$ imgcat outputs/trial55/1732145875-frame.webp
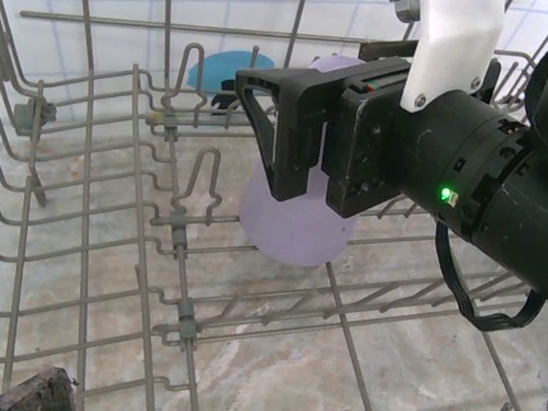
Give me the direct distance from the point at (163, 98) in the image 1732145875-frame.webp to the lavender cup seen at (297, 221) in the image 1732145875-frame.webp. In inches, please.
Roughly 8.1 inches
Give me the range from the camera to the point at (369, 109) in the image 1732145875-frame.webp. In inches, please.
Roughly 8.4 inches
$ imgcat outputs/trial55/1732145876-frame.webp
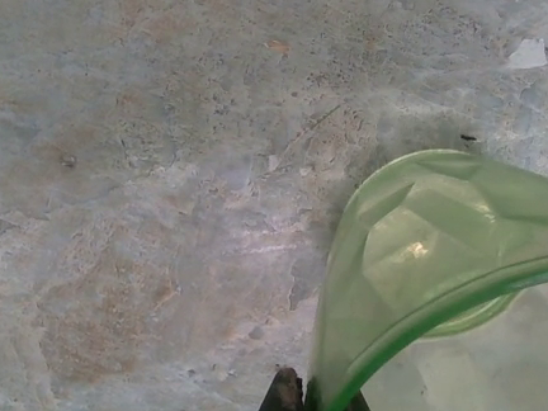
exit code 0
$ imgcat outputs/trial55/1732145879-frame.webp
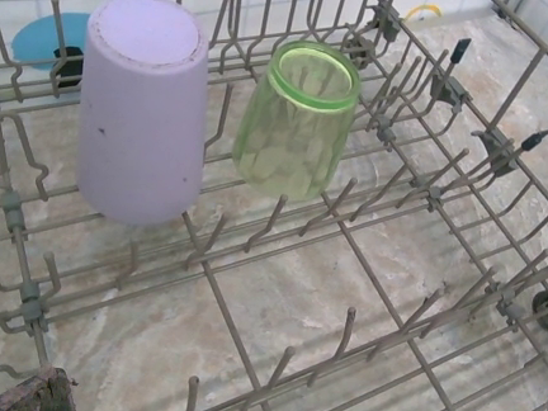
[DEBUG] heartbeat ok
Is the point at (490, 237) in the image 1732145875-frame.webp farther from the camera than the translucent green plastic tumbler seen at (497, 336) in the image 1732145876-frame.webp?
Yes
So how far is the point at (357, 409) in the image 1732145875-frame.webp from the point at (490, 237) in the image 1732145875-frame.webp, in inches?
Roughly 7.9 inches
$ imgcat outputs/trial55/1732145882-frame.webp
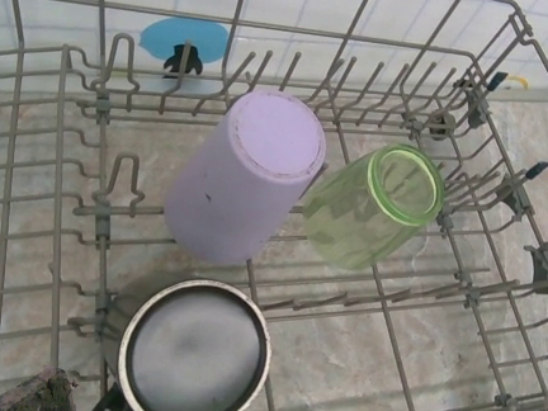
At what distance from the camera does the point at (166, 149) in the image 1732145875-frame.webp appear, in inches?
Roughly 18.1 inches
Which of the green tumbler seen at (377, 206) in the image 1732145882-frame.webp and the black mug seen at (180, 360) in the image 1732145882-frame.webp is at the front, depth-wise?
The black mug
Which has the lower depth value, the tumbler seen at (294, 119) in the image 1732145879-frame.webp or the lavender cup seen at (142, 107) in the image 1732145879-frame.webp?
The lavender cup
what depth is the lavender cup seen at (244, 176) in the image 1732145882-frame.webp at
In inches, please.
Roughly 11.0 inches
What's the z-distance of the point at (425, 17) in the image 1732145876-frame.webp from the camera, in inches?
Roughly 5.2 inches
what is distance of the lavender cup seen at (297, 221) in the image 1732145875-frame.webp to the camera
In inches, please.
Roughly 12.7 inches
